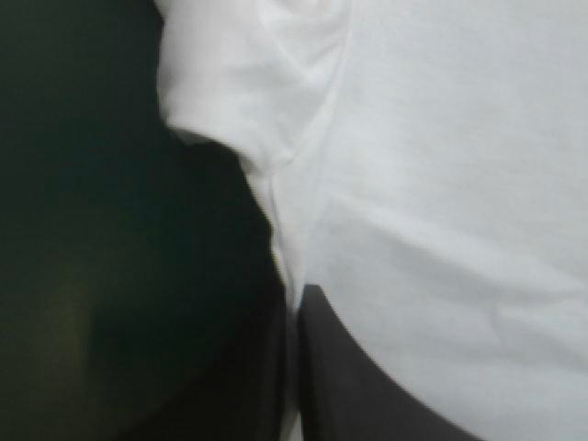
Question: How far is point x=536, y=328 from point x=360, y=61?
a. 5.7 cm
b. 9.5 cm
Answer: b. 9.5 cm

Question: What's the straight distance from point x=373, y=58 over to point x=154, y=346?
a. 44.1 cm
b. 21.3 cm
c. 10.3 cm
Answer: c. 10.3 cm

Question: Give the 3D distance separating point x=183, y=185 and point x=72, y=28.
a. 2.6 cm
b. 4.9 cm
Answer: b. 4.9 cm

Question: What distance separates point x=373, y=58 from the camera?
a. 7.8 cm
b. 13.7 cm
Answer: b. 13.7 cm

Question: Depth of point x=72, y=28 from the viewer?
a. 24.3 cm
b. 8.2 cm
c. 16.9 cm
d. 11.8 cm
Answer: d. 11.8 cm

